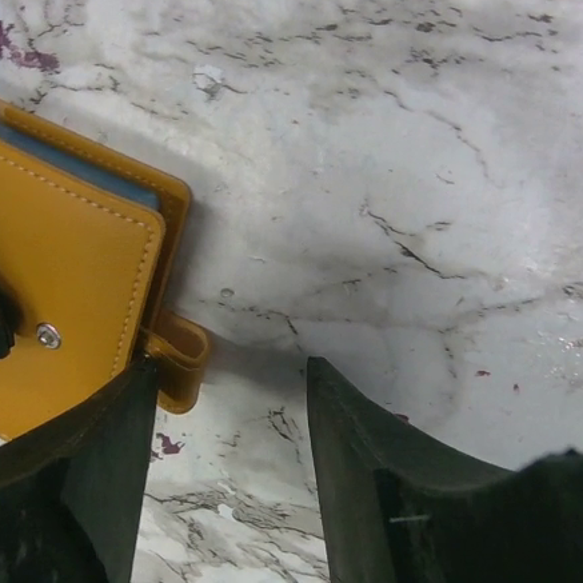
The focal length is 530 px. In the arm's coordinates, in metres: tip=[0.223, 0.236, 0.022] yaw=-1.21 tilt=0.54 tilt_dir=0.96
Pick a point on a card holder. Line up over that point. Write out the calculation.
Card holder: at (79, 251)
Going straight down, the gripper lands at: (242, 352)
Offset right in the image ≈ -0.034 m
Offset up in the image ≈ 0.036 m
Image right, in the arm's axes = (cos(yaw), sin(yaw)) = (cos(-1.21), sin(-1.21)) = (0.353, -0.936)
Image up, in the arm's axes = (-sin(yaw), cos(yaw)) = (0.936, 0.353)
Move = offset right * image right + offset up * image up = -0.034 * (0.353, -0.936) + 0.036 * (0.936, 0.353) = (0.022, 0.045) m
Goal = tip + move = (0.223, 0.236) + (0.022, 0.045) = (0.245, 0.281) m
Length of the move = sqrt(0.022^2 + 0.045^2) = 0.050 m
Lined up to begin with (within 0.02 m)? 0.050 >= 0.02, so no
